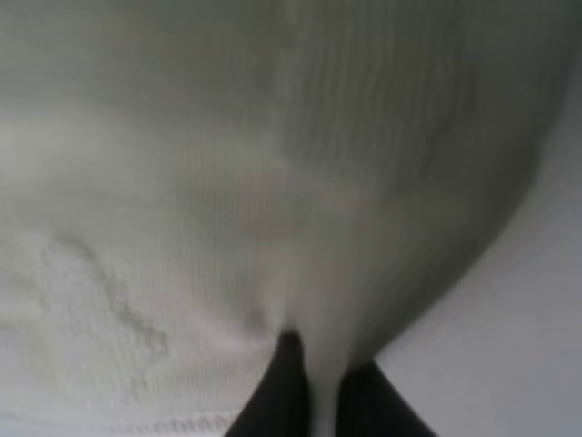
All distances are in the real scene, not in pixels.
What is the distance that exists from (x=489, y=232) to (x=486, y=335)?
0.079ft

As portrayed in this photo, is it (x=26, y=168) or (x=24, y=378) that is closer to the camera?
(x=26, y=168)

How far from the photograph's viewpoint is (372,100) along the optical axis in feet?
0.299

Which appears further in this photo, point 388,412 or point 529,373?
point 529,373

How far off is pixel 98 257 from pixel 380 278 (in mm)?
56

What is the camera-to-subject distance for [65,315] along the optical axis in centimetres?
11.6

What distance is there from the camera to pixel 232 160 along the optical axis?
98 millimetres

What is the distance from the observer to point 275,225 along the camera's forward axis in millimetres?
103

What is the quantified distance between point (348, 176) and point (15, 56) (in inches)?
2.23

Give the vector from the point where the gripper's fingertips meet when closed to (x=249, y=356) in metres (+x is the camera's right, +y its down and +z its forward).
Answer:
(-0.013, -0.001, -0.006)

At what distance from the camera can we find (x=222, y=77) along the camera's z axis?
9.0 centimetres

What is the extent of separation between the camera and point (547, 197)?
3.96 inches

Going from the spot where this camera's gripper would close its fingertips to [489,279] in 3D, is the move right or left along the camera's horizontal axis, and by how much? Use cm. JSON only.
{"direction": "right", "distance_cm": 3.4}

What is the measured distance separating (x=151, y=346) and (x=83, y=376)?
0.019 m

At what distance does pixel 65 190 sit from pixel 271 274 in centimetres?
4.1

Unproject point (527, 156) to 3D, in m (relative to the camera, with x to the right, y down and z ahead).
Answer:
(0.040, -0.011, 0.097)

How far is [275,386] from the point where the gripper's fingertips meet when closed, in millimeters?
29

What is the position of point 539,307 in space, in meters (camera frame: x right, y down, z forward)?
(0.048, 0.017, 0.111)

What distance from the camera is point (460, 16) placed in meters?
0.083

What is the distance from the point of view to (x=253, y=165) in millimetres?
98

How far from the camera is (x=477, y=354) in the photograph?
0.116 meters

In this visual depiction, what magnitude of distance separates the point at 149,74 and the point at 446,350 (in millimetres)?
79

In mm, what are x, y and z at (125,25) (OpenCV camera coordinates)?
(-25, -29, 82)
